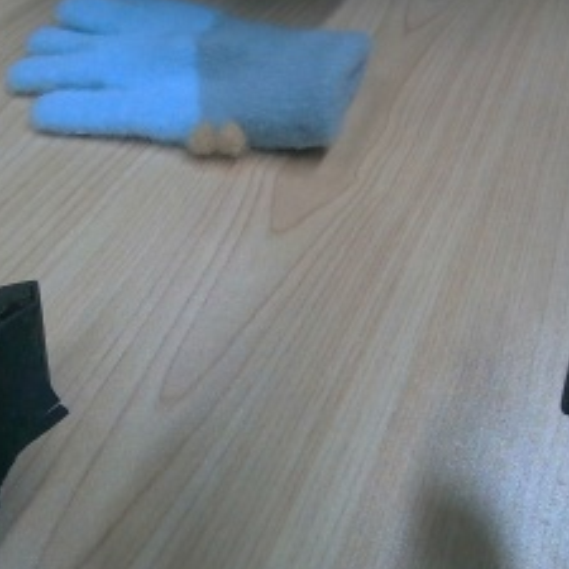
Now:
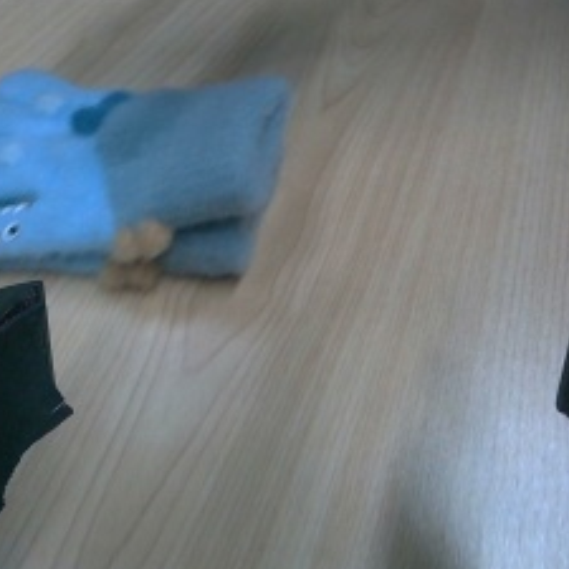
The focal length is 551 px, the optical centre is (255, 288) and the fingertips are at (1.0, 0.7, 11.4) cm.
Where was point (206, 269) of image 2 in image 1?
[294, 143]
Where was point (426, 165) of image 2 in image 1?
[506, 85]
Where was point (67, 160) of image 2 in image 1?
[165, 60]
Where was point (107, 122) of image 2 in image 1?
[209, 38]
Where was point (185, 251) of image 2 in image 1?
[273, 134]
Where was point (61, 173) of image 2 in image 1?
[158, 70]
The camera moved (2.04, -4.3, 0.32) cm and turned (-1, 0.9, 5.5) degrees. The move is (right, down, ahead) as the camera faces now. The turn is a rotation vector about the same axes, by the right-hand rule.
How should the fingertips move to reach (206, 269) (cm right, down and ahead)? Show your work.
Match in image 1: (294, 143)
Lens distortion: small
With the camera's turn undone = (294, 143) rotated by (1, -0.9, -5.5) degrees = (271, 130)
Parallax in y = 130 − 269 = -139 px
Pixels from centre = 130 − 288 = -158 px
Depth = (focal length × move down − pixels from centre × move ahead) ÷ parallax = (551 × (-4.3) − (-158) × 0.32) ÷ (-139) = (-2369.3 − (-50.56)) ÷ (-139) = -2318.74 ÷ (-139) = 16.7 cm
Right of the camera = (x − centre x) × depth ÷ focal length = (206 − 255) × 16.7 ÷ 551 = -1.5 cm
Down from the camera = (y − centre y) × depth ÷ focal length = (269 − 288) × 16.7 ÷ 551 = -0.6 cm
From the fingertips = (right, down, depth) − fingertips = (-1.5, -0.6, 16.7) − (1.0, 0.7, 11.4) = (-2.5, -1.3, 5.3) cm
Between the fingers? no
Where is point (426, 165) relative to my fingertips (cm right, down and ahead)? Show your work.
Match in image 1: (506, 85)
Lens distortion: small
With the camera's turn undone = (506, 85) rotated by (1, -0.9, -5.5) degrees = (476, 53)
Parallax in y = 53 − 165 = -112 px
Pixels from centre = 53 − 288 = -235 px
Depth = (focal length × move down − pixels from centre × move ahead) ÷ parallax = (551 × (-4.3) − (-235) × 0.32) ÷ (-112) = (-2369.3 − (-75.2)) ÷ (-112) = -2294.1 ÷ (-112) = 20.5 cm
Right of the camera = (x − centre x) × depth ÷ focal length = (426 − 255) × 20.5 ÷ 551 = 6.4 cm
Down from the camera = (y − centre y) × depth ÷ focal length = (165 − 288) × 20.5 ÷ 551 = -4.6 cm
From the fingertips = (right, down, depth) − fingertips = (6.4, -4.6, 20.5) − (1.0, 0.7, 11.4) = (5.4, -5.3, 9.1) cm
Between the fingers? no
